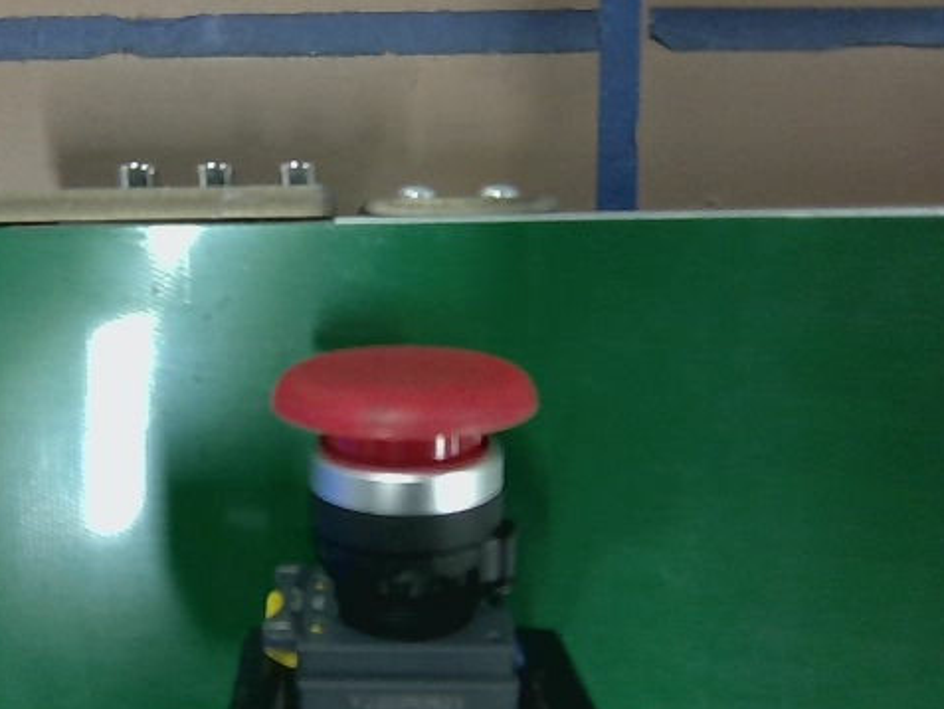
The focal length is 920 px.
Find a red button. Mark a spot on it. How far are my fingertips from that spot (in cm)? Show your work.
Where the fingertips would meet: at (414, 681), depth ≈ 16.0 cm
Red button: at (388, 406), depth ≈ 13.5 cm
Ahead = object depth - fingertip depth = 13.5 - 16.0 = -2.5 cm
Right of the fingertips ≈ -0.6 cm
Down from the fingertips ≈ -4.9 cm
Distance = √(ahead² + right² + down²) = √((-2.5)² + (-0.6)² + (-4.9)²) = 5.5 cm
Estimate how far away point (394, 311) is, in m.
0.163
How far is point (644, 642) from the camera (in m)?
0.171
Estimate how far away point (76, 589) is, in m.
0.169
